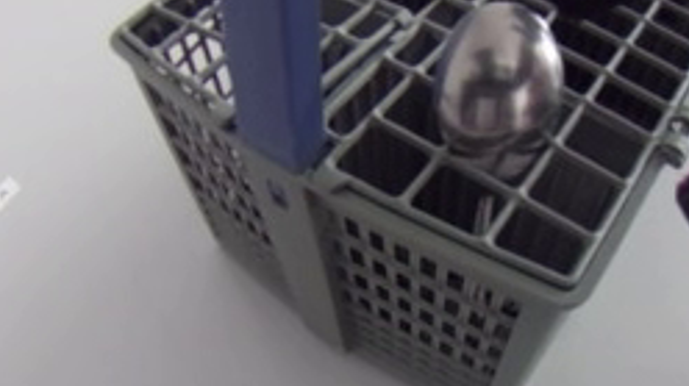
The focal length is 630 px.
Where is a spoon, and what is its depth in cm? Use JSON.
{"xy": [501, 73], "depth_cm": 12.0}
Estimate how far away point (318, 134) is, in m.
0.131
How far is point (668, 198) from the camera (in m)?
0.282
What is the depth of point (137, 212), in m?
0.270
